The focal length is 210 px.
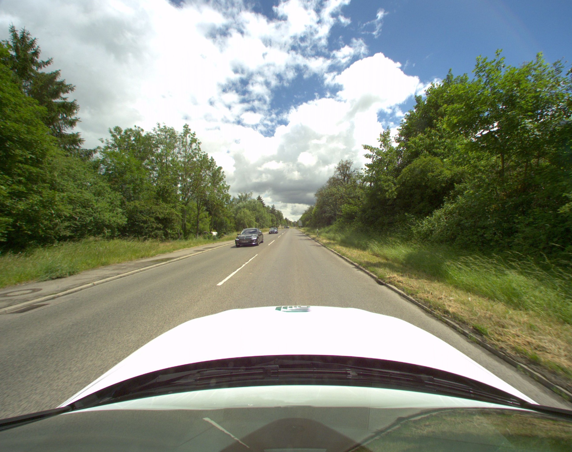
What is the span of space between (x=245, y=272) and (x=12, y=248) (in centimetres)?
1108

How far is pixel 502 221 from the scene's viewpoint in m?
7.53

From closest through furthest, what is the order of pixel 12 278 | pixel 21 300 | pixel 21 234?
1. pixel 21 300
2. pixel 12 278
3. pixel 21 234

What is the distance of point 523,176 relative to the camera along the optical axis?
7085mm

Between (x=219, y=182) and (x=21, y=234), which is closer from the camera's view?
(x=21, y=234)

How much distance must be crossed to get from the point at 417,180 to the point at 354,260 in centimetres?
691

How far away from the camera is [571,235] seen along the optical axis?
5198 mm

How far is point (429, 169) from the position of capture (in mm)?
11763

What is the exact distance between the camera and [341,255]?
10.4 meters

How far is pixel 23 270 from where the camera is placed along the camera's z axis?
23.1ft

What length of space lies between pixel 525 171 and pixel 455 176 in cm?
484

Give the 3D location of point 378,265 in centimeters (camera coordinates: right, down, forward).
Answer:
(300, 136, 726)

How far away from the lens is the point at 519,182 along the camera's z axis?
726 centimetres

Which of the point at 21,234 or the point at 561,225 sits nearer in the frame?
the point at 561,225

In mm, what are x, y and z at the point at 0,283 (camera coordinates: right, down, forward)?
(-8350, 1660, 6166)

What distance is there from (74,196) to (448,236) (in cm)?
1822

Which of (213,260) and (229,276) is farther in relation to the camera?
(213,260)

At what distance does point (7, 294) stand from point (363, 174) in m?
18.1

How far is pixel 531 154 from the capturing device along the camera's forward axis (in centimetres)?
736

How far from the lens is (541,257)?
5851 millimetres

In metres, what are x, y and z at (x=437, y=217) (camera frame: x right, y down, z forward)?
(6.80, -0.33, 9.89)

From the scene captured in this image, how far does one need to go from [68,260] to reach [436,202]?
59.2ft

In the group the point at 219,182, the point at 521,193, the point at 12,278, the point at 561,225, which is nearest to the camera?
the point at 561,225
